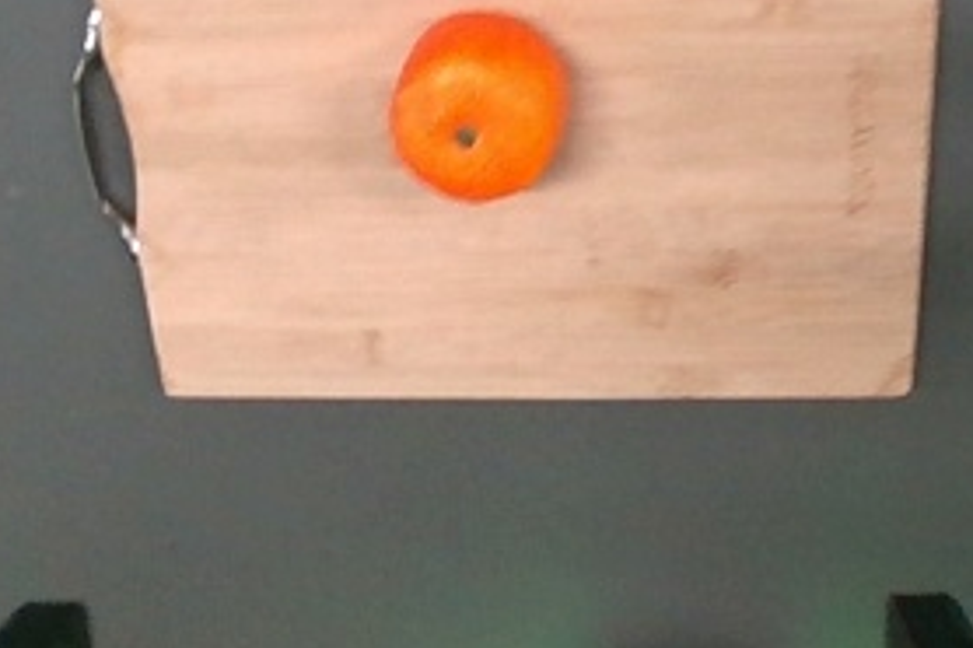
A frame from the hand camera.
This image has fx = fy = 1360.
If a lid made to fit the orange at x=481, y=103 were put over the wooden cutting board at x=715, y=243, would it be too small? yes
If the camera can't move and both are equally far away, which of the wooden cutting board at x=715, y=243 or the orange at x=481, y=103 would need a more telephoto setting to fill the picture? the orange
